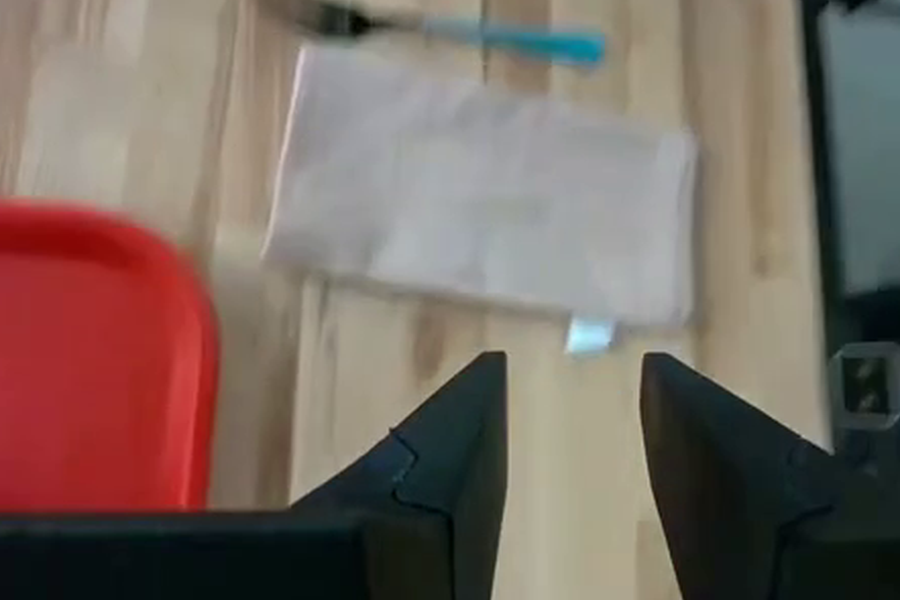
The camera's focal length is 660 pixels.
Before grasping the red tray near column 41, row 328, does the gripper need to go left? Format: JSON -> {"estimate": true}
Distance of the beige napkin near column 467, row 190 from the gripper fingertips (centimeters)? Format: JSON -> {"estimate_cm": 27}
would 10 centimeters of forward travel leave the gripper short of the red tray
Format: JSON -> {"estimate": true}
